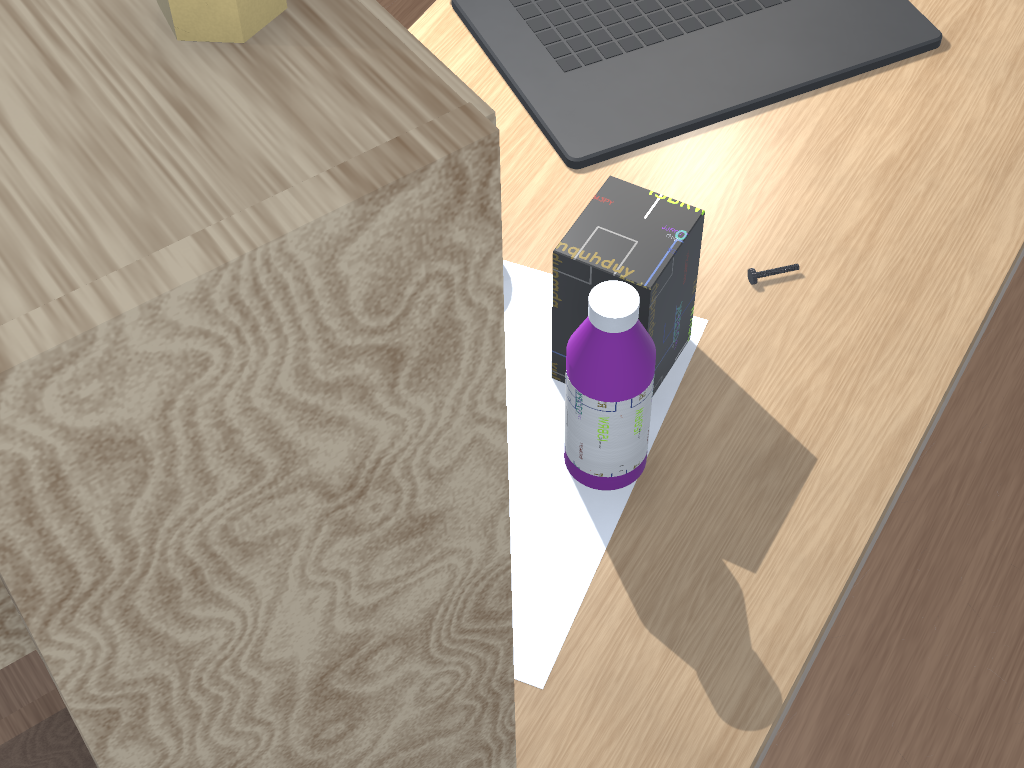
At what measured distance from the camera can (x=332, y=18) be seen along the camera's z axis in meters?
0.427

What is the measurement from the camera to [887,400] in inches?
41.30

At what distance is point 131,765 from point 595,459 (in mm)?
525

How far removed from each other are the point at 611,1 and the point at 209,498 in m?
0.968

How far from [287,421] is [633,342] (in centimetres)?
50.9

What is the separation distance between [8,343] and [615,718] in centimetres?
61.3

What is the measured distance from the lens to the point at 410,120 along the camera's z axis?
0.400 m

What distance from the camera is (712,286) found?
1.118m

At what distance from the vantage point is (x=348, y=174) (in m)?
0.387

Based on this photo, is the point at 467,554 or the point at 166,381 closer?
the point at 166,381

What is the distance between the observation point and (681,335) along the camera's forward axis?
1059 mm

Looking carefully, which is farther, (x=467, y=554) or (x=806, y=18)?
(x=806, y=18)

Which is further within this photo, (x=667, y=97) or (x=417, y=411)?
(x=667, y=97)

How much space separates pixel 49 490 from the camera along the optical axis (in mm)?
383

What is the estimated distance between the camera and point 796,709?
74.32 inches

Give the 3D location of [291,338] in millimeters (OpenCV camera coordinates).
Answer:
(-57, -12, 401)

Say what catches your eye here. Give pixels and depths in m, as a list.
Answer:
- bottle (609,390): 0.924 m

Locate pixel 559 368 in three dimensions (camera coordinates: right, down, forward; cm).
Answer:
(3.2, -1.1, 105.1)
